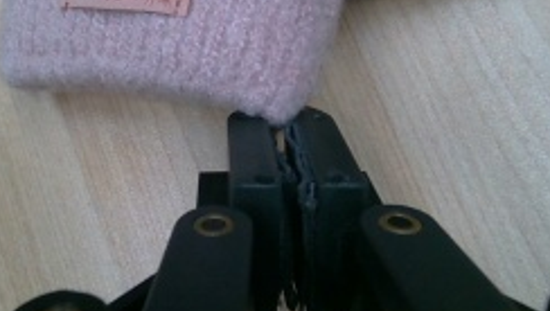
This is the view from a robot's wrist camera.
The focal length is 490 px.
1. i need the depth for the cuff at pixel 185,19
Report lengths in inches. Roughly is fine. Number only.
4
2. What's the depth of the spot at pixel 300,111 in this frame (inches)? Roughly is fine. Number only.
4
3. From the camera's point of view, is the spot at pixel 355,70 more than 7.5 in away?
no
